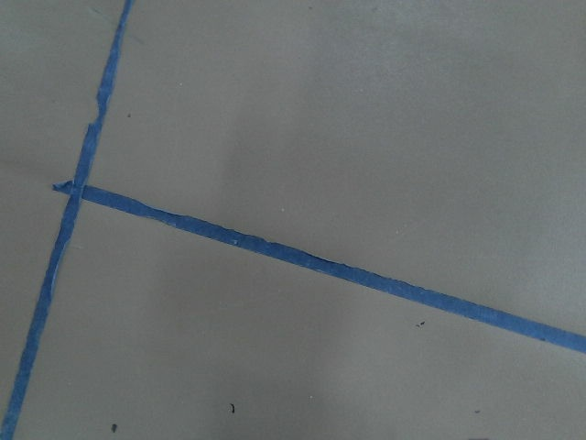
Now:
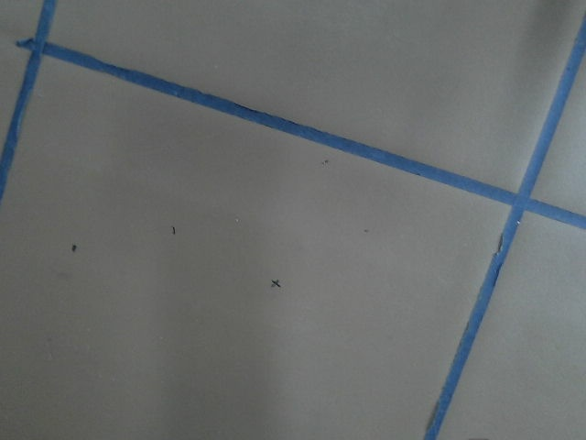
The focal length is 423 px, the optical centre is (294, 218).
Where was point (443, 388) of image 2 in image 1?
out of view
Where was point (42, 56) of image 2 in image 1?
[81, 201]
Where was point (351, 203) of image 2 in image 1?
[455, 375]
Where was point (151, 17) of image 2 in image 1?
[207, 155]
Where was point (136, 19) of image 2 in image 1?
[190, 157]
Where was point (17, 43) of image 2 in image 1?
[54, 187]
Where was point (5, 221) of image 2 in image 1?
[35, 392]
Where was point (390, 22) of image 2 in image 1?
[498, 152]
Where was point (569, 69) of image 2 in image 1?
out of view
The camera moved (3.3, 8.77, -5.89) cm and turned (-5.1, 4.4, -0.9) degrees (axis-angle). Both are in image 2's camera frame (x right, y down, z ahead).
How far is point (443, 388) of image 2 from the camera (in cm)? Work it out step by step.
Match in image 1: out of view, so can't triangulate
Estimated depth ≈ 35.1 cm
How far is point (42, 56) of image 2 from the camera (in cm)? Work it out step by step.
Match in image 1: (81, 201)
Lens distortion: small
Corrected for the turn = (81, 201) rotated by (5.1, -4.4, 0.9) degrees = (37, 158)
Shift in y = 158 - 56 = 102 px
Pixels from centre = 158 - 218 = -60 px
Depth = (focal length · move down - pixels from centre · move ahead) / shift = (423 · 8.77 - (-60) · (-5.89)) / 102 = (3709.71 - 353.4) / 102 = 3356.31 / 102 = 32.9 cm
